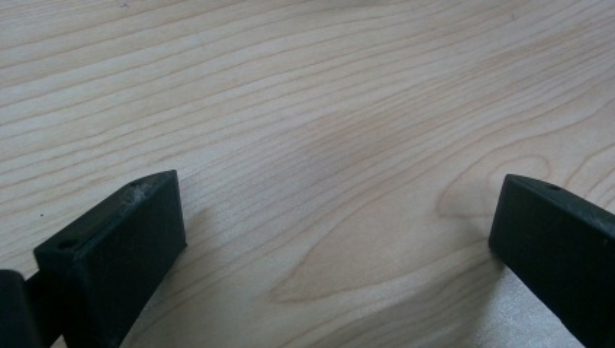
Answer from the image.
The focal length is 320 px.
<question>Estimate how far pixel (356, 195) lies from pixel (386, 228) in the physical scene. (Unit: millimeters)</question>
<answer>14mm</answer>
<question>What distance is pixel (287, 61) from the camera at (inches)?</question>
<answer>5.0in</answer>
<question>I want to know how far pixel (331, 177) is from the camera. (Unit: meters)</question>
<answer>0.105m</answer>
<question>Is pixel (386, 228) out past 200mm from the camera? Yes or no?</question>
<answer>no</answer>
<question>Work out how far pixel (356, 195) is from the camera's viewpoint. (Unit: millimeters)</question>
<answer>103mm</answer>
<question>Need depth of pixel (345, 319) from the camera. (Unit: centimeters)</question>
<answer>8.7cm</answer>
